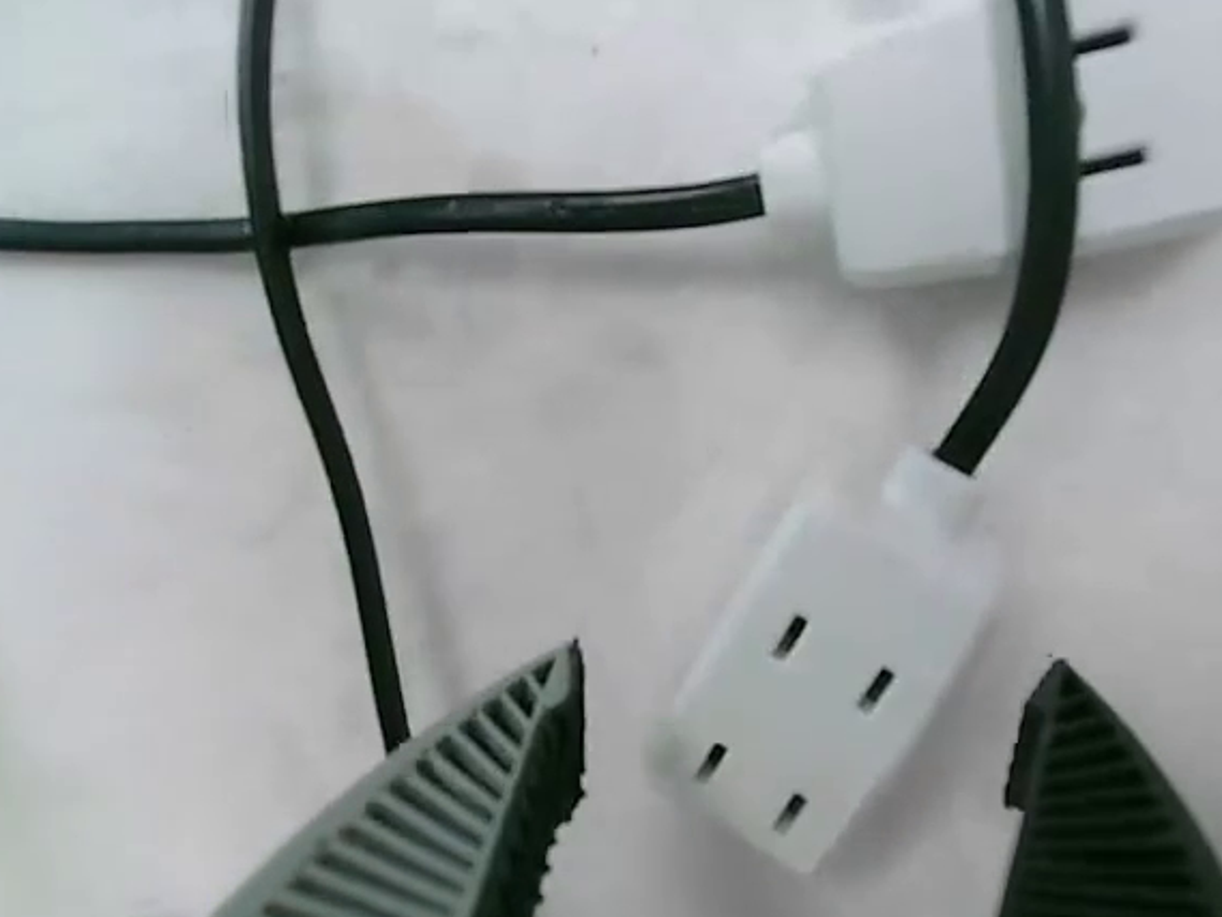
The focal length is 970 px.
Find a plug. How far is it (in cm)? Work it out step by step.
Position in the image: (827, 664)
Opposite edges: (741, 591), (935, 706)
Size in pixels = sqrt((935 - 741)^2 + (706 - 591)^2) = 226 px
Actual size ≈ 2.9 cm
Distance = focal length * actual size / size in pixels = 970 * 2.9 / 226 = 12.4 cm
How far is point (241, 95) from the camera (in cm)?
12.1
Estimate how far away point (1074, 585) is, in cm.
12.7
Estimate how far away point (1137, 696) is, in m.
0.130
